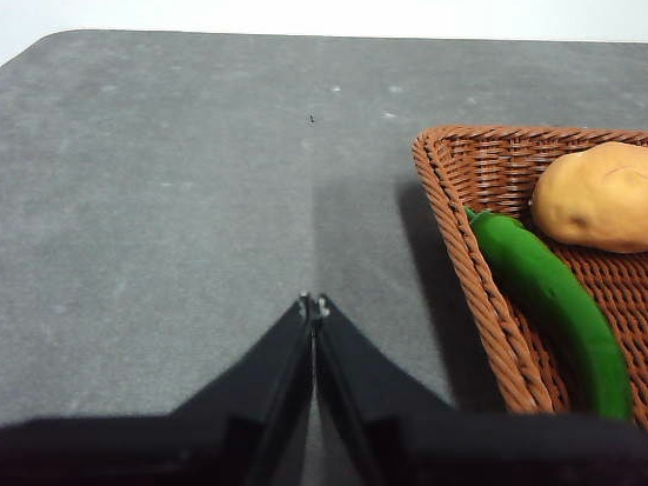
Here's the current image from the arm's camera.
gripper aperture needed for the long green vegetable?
3.1cm.
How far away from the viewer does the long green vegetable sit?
25.9cm.
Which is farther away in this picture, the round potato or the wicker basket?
The round potato.
